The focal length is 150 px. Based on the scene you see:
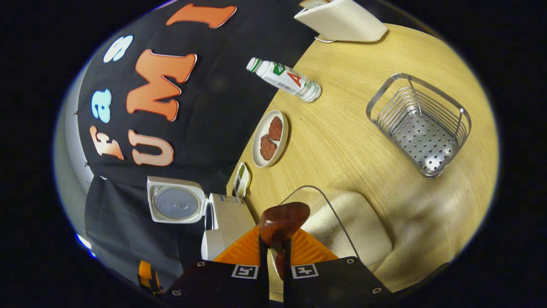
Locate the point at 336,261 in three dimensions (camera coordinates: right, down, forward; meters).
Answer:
(0.038, 0.071, 0.061)

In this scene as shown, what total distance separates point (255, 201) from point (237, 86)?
529mm

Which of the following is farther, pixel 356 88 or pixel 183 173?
pixel 183 173

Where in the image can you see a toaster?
(342, 18)

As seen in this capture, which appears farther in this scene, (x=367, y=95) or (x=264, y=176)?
(x=264, y=176)

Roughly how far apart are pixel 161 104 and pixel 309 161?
0.686 m

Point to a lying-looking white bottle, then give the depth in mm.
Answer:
(283, 79), 282 mm

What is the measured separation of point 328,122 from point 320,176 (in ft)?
0.421

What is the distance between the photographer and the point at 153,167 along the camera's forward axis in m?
0.739

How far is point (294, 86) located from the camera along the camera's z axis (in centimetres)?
29.8

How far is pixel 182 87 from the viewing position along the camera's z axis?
0.502 meters

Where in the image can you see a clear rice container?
(347, 225)

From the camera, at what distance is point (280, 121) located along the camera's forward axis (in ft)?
1.460

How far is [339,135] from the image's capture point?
26.5cm

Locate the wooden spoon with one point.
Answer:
(283, 219)

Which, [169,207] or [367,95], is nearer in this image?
[367,95]

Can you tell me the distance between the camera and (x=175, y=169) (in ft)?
2.661

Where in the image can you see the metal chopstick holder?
(419,127)

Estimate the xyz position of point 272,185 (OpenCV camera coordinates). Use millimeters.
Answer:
(-3, 105, 427)

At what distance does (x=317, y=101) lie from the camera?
341 millimetres

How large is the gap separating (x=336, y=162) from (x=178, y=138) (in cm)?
75.0

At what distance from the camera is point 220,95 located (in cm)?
58.5

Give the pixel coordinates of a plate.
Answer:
(258, 150)
